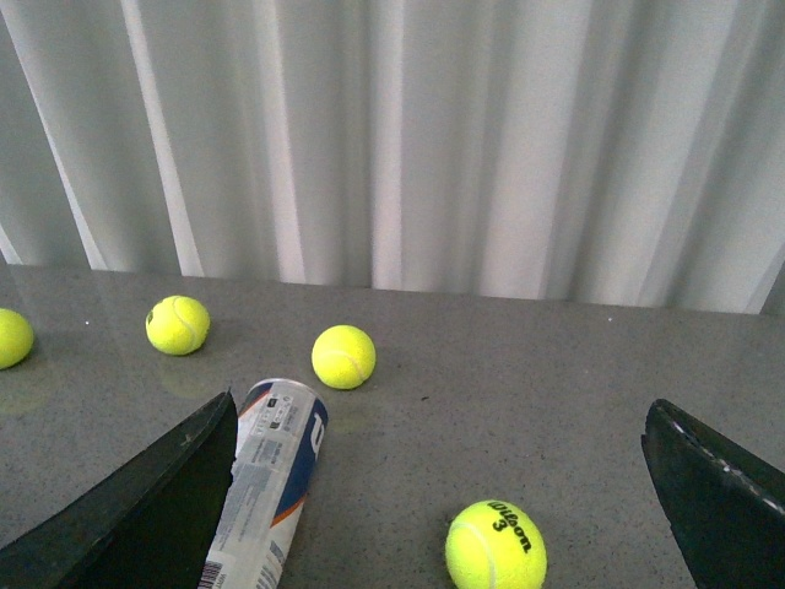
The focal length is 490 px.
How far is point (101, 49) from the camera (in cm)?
59.1
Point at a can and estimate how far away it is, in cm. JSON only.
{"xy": [272, 479], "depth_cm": 33.6}
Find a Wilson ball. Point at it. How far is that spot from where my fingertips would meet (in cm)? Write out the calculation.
Where the fingertips would meet: pixel (431, 410), depth ≈ 10.0 cm
Wilson ball: pixel (494, 545), depth ≈ 29.8 cm
Forward = object depth − fingertip depth = 29.8 − 10.0 = 19.8 cm
Right of the fingertips ≈ 5.5 cm
Down from the fingertips ≈ 12.8 cm
Total distance = √(forward² + right² + down²) = √(19.8² + 5.5² + 12.8²) = 24.2 cm
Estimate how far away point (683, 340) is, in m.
0.622
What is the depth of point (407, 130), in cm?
59.0
